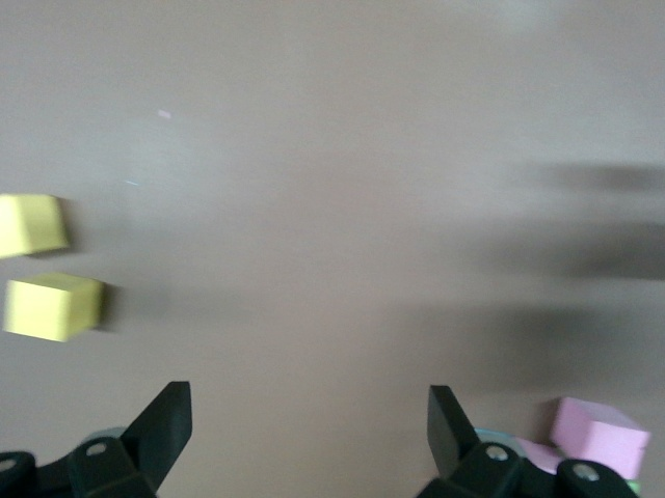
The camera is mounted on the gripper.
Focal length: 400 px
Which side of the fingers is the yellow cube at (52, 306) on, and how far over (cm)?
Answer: 30.3 centimeters to the left.
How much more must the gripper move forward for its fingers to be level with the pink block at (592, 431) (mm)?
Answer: Roughly 276 millimeters ahead of the tips.
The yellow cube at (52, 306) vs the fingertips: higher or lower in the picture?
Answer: In the picture, the yellow cube at (52, 306) appears higher than the fingertips.
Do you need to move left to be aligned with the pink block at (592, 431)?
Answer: No.
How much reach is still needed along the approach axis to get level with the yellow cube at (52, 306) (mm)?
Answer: Looks like 275 millimeters.
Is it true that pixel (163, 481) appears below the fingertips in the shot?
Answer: Yes.
